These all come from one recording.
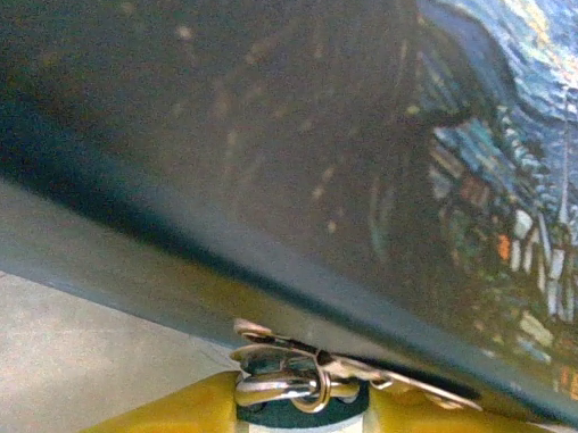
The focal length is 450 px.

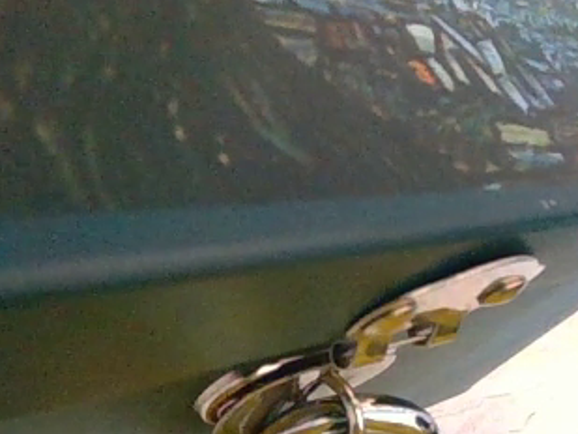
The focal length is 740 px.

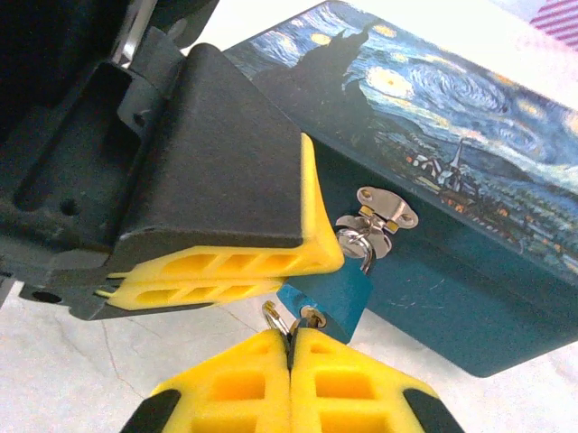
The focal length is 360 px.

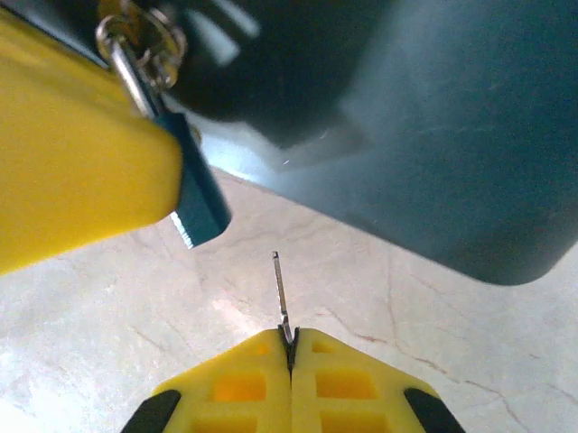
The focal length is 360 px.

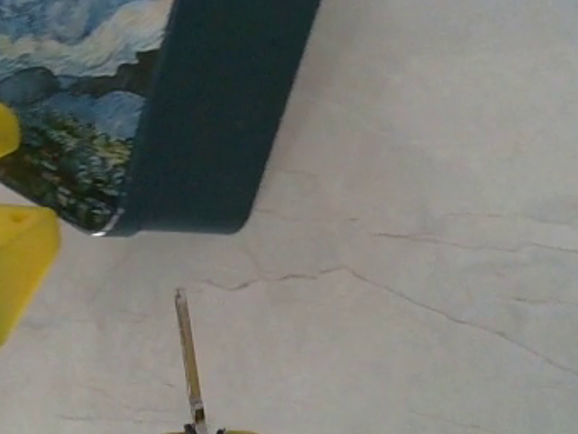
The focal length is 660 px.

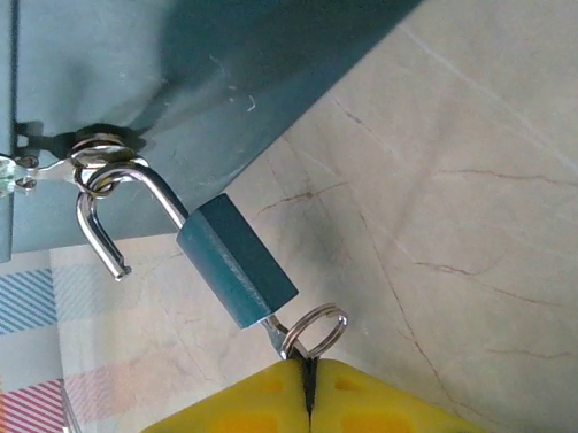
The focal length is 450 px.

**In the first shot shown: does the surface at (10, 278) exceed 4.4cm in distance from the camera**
Yep.

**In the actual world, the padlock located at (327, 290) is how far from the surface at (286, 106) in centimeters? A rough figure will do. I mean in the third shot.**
The estimated distance from the surface at (286, 106) to the padlock located at (327, 290) is 7cm.

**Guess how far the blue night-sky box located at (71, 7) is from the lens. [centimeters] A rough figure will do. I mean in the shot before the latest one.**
The distance from the camera to the blue night-sky box located at (71, 7) comes out to 22cm.

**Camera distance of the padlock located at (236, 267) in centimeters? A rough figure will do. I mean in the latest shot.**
The padlock located at (236, 267) has a depth from the camera of 9cm.

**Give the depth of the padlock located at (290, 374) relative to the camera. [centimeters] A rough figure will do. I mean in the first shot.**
The padlock located at (290, 374) lies at roughly 8cm from the camera.

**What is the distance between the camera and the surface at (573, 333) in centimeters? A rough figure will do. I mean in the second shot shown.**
The depth of the surface at (573, 333) is 32cm.

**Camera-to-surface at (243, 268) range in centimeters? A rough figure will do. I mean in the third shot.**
Looking through the camera, the surface at (243, 268) is about 8cm away.

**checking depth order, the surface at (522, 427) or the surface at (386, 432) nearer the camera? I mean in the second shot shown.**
Of the surface at (522, 427) and the surface at (386, 432), the shallower in depth is the surface at (386, 432).

